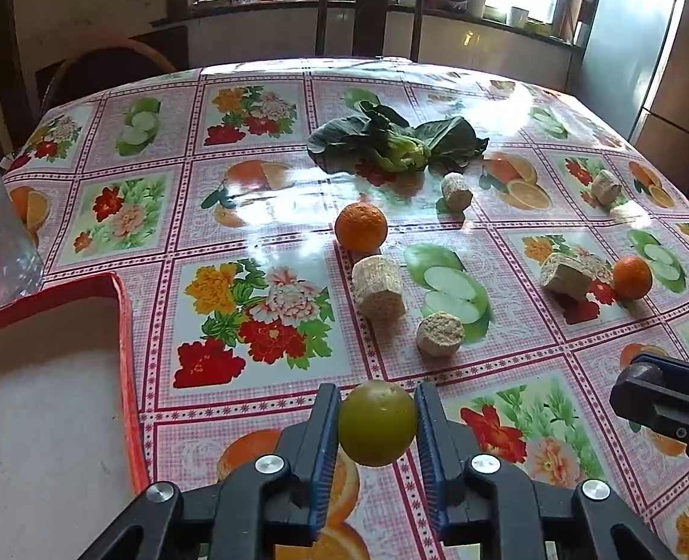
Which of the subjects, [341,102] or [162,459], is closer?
[162,459]

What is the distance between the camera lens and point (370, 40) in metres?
1.170

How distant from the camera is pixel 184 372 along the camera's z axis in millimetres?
183

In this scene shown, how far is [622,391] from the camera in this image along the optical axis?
114 mm

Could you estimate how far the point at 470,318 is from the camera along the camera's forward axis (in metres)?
0.216

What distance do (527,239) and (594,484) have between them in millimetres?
247

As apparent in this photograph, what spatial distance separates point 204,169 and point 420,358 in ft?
0.816

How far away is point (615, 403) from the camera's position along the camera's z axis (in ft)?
0.382

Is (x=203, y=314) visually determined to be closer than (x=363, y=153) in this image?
Yes

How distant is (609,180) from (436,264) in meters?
0.244

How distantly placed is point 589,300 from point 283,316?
21.9 cm

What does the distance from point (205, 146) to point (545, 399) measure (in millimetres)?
348

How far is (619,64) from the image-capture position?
3.329 ft

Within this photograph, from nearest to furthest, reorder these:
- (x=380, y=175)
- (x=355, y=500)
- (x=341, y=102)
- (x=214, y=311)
(x=355, y=500) < (x=214, y=311) < (x=380, y=175) < (x=341, y=102)

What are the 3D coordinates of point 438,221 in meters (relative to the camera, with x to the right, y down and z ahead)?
(0.073, -0.046, 0.280)

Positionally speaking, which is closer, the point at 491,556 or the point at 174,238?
the point at 491,556

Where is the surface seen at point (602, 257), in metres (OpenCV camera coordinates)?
(0.227, -0.023, 0.267)

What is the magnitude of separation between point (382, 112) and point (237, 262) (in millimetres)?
221

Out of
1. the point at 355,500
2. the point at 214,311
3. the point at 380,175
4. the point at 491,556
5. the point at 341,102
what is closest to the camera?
the point at 491,556

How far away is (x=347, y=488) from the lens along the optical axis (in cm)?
14.5

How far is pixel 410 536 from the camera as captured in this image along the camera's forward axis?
0.129 m

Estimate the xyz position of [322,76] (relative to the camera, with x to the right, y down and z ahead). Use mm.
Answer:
(-30, -241, 391)

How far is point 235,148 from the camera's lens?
32.5 centimetres
